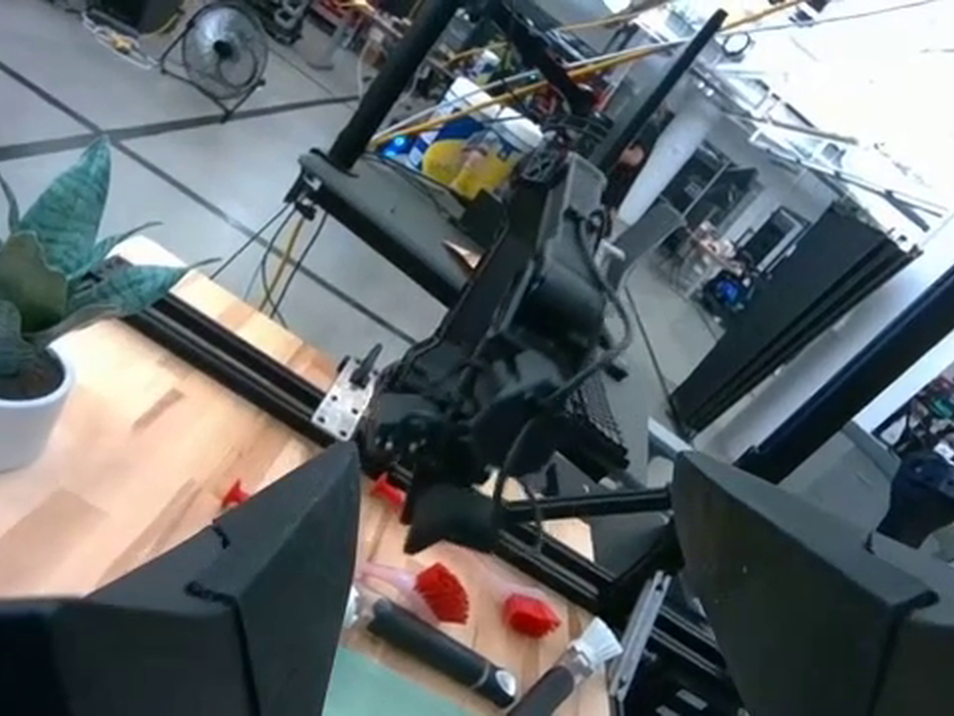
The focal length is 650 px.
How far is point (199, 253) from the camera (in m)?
2.506
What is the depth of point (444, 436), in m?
0.499
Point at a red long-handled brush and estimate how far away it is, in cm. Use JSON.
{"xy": [432, 589], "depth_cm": 63.3}
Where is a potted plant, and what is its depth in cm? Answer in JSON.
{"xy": [38, 285], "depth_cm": 41.0}
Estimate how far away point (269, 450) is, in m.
0.687
